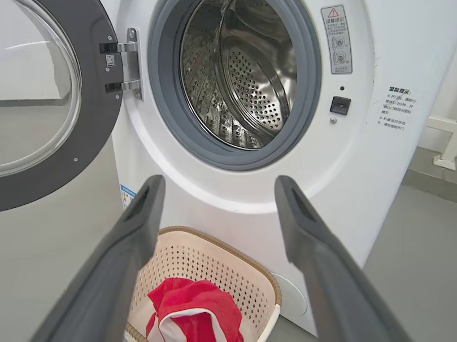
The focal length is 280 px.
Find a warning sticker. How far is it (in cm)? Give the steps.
Position in the image: (333, 13)
Edge pixels: (332, 6), (344, 73)
Size in the image = √((344 - 332)² + (73 - 6)²) = 68 px
Physical size ≈ 8.2 cm
Distance = focal length · physical size / size in the image = 280 · 8.2 / 68 = 33.8 cm
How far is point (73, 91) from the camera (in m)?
0.502
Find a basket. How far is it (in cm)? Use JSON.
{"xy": [195, 258], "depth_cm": 61.7}
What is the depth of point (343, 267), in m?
0.069
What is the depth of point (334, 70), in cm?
35.8
